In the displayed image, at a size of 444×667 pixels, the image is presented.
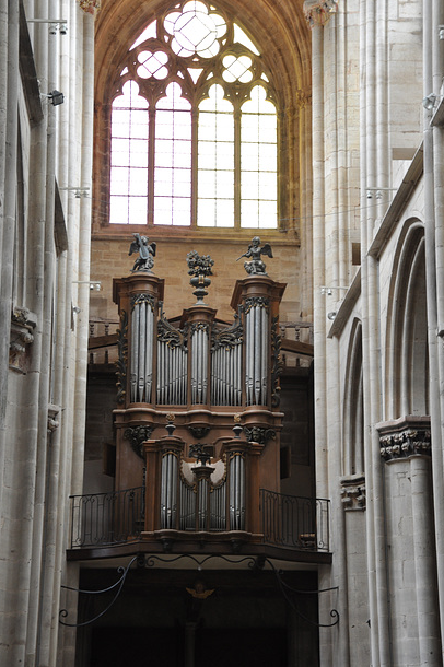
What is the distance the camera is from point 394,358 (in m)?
18.2

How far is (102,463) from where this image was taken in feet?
81.3

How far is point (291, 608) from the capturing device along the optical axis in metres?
24.4

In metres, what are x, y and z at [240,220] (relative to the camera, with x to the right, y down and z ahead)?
(0.42, -2.62, 30.04)

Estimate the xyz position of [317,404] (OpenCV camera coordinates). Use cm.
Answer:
(174, 128, 2359)

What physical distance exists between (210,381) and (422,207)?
8.57 m

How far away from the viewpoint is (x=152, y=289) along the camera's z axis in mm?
24259

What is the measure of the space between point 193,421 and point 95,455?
2.52 meters

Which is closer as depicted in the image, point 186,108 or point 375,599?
point 375,599

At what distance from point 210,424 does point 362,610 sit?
446 cm

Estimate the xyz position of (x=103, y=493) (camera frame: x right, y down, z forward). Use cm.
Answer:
(-201, 271, 2194)

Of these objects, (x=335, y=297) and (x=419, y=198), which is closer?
(x=419, y=198)

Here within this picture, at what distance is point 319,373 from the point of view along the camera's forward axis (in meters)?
23.7

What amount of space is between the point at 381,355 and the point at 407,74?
4.73 meters

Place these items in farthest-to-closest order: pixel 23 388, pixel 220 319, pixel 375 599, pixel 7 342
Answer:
pixel 220 319 > pixel 375 599 > pixel 23 388 > pixel 7 342

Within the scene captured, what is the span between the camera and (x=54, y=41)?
17.3 meters

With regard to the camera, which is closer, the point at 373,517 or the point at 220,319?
the point at 373,517

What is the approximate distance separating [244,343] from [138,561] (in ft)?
15.7

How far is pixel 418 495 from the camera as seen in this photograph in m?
17.1

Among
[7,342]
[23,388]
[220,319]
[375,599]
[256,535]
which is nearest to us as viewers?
[7,342]

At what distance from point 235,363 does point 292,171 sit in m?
7.67

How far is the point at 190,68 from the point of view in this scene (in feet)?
102

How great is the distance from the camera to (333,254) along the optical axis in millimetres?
24049
